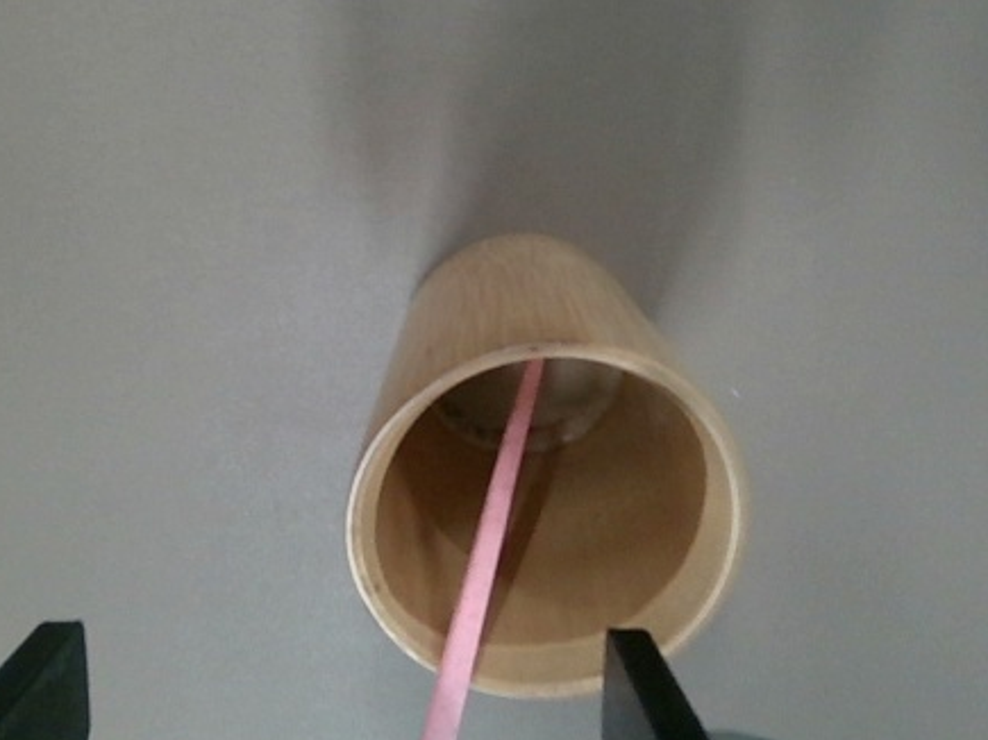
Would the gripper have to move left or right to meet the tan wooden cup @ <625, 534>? right
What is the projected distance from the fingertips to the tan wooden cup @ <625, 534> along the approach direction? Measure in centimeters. 5.8 cm
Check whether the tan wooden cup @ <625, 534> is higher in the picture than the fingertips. yes
